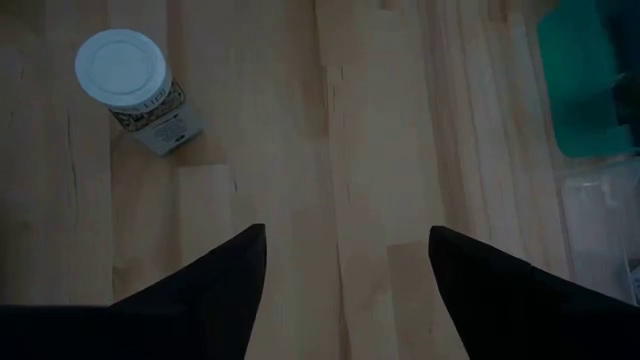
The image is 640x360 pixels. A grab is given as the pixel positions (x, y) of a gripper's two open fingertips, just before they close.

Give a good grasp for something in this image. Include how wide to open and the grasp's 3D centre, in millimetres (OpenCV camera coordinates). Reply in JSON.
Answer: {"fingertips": [[92, 122], [182, 60]], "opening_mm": 65, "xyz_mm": [-113, -57, 201]}

